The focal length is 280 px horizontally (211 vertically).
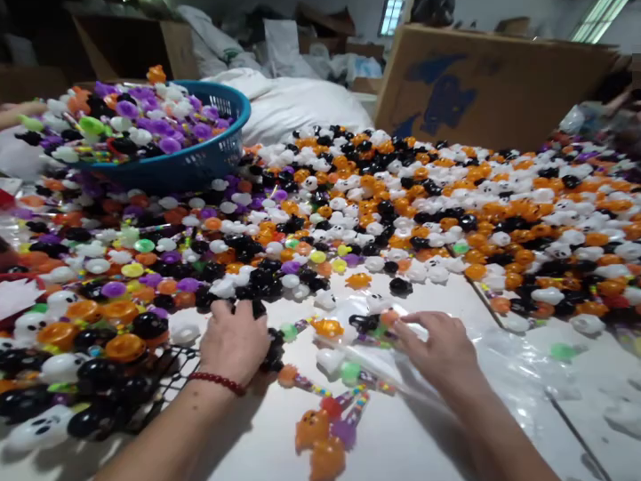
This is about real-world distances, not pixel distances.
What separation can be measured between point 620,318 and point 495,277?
20.6 cm

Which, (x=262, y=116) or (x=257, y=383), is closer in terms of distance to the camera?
(x=257, y=383)

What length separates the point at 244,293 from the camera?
1.565 feet

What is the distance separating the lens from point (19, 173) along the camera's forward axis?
679 millimetres

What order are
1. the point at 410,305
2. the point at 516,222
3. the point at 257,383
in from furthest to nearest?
the point at 516,222
the point at 410,305
the point at 257,383

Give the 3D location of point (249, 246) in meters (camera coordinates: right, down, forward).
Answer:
(-0.137, 0.016, 0.533)

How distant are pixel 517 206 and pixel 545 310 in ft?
1.033

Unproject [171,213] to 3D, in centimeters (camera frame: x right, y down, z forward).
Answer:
(-29.1, -7.0, 54.8)

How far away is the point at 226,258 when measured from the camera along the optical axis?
0.538 m

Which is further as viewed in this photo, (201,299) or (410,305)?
(410,305)

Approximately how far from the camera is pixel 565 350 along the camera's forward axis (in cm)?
45.1

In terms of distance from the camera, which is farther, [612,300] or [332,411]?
[612,300]

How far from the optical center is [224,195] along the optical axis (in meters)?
0.629

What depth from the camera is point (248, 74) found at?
4.021 ft

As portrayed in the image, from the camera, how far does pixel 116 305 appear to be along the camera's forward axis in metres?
0.335

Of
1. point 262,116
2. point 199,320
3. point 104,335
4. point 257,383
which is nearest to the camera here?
point 104,335

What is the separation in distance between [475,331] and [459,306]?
2.67 inches

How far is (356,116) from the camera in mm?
893

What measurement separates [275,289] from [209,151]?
354mm

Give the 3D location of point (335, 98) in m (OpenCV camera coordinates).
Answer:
(0.047, -0.609, 0.946)

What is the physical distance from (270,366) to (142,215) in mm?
413

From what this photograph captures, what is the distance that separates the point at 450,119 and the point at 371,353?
1114 mm

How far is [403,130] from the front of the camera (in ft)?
3.683
